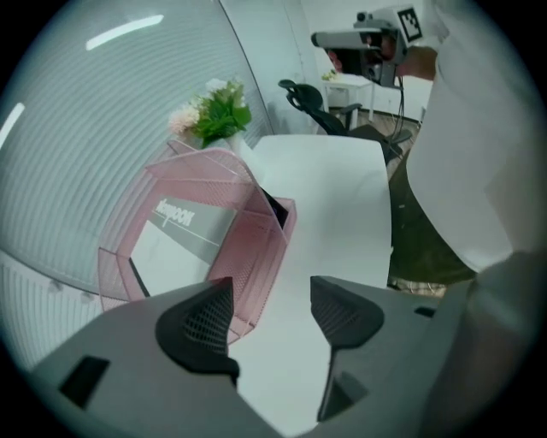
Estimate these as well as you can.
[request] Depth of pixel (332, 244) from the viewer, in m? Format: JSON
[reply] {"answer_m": 0.320}
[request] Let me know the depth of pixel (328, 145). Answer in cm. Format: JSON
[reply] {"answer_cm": 49.8}
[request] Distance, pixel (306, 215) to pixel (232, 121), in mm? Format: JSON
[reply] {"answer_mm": 328}
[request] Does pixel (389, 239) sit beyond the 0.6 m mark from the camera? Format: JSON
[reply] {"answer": false}
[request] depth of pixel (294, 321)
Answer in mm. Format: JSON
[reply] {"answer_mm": 256}
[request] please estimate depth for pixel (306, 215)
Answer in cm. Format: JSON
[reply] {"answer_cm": 38.0}
